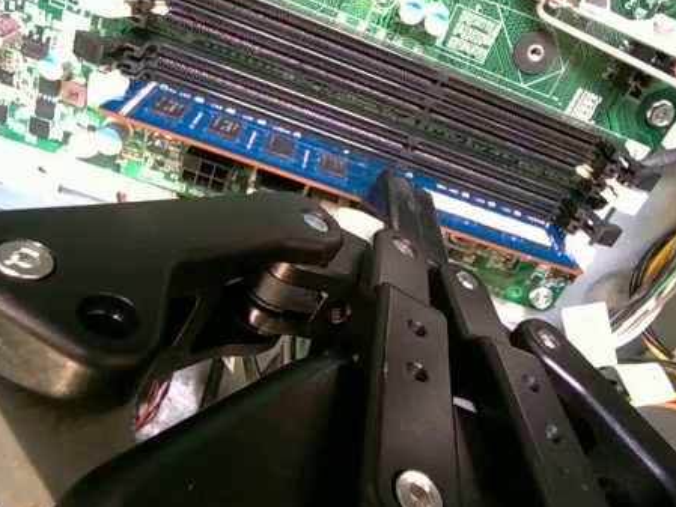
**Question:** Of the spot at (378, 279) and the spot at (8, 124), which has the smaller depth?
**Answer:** spot at (378, 279)

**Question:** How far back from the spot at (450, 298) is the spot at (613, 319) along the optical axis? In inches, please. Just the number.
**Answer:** 3.1

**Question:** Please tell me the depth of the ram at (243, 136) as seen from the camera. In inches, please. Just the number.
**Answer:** 6.3

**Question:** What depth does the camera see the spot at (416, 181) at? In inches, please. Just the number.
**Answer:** 7.0

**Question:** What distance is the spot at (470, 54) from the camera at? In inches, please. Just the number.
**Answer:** 6.4

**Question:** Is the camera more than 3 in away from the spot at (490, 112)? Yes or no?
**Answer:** Yes.

